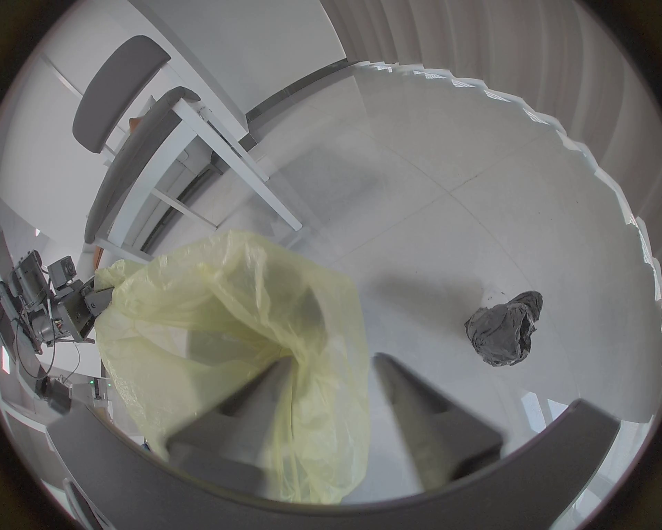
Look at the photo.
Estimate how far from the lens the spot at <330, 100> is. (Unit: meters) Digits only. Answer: 0.871
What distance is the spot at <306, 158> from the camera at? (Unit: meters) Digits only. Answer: 0.669
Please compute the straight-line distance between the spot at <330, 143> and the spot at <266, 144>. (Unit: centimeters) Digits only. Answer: 50.9
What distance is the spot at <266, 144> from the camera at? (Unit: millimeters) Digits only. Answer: 910
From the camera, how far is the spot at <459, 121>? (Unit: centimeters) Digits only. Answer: 45.3
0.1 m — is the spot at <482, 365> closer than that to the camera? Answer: Nope.
